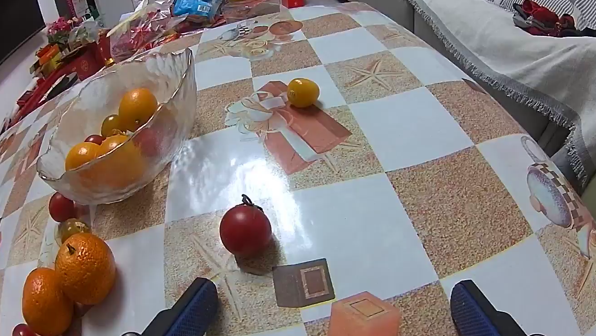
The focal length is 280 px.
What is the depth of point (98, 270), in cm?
9.4
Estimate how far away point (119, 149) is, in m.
0.10
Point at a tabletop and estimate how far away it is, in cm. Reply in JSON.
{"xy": [420, 127], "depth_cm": 16.8}
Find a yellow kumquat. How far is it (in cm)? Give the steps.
Position in the image: (302, 92)
Edge pixels: (287, 93), (320, 93)
Size in the image = 320 - 287 = 33 px
True size ≈ 2.2 cm
Depth = focal length × true size / size in the image = 280 × 2.2 / 33 = 18.7 cm
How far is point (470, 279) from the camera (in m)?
0.11
